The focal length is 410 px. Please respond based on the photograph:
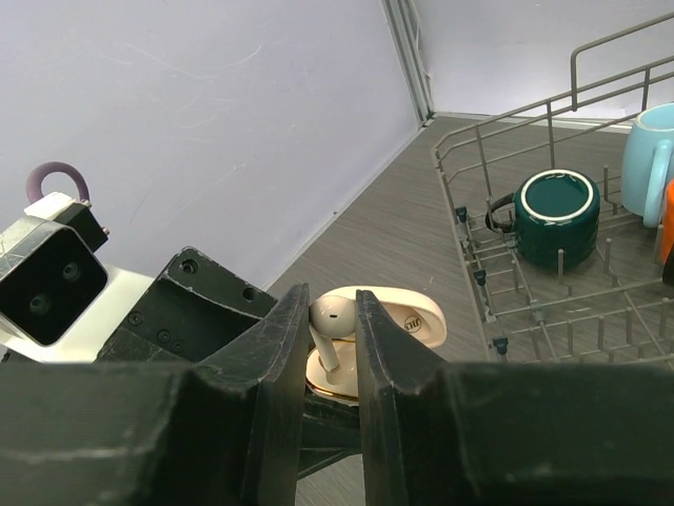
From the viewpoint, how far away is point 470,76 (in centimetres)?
80.2

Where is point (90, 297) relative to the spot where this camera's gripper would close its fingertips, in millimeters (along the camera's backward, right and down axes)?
(-35, -110, 2)

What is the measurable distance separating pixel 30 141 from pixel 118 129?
10.0 centimetres

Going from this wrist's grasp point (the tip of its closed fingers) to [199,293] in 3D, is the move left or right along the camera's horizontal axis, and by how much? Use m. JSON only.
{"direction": "left", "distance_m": 0.060}

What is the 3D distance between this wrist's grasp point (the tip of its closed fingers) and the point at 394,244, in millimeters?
514

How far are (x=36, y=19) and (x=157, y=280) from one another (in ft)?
1.504

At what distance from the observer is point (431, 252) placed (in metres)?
0.612

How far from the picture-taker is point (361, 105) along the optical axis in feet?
2.649

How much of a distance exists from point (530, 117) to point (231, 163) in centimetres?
54.4

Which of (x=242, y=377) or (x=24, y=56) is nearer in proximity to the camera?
(x=242, y=377)

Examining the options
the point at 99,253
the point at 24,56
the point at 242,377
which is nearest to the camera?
the point at 242,377

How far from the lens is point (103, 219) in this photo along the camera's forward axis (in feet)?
1.865

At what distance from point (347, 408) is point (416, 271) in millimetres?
461

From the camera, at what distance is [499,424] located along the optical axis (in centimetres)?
3.2

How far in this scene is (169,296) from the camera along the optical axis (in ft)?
0.630

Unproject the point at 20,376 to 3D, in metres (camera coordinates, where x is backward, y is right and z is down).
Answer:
(-0.033, -0.026, 0.010)

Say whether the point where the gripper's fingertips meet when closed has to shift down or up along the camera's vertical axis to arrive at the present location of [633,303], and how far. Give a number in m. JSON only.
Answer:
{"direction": "down", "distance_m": 0.036}

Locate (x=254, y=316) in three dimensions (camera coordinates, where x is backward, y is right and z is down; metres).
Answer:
(-0.186, -0.038, 0.029)

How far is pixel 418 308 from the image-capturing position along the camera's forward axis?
5.59 inches

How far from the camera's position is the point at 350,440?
156mm

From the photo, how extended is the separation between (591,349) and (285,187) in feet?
1.742

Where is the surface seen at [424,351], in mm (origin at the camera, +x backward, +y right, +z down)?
(-89, 19, 21)

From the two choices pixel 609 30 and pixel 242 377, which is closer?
pixel 242 377

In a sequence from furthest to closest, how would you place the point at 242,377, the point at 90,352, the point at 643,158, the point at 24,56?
1. the point at 24,56
2. the point at 643,158
3. the point at 90,352
4. the point at 242,377

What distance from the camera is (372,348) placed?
94 mm

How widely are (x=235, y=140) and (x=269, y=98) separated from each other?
0.296 feet

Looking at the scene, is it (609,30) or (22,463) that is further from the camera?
(609,30)
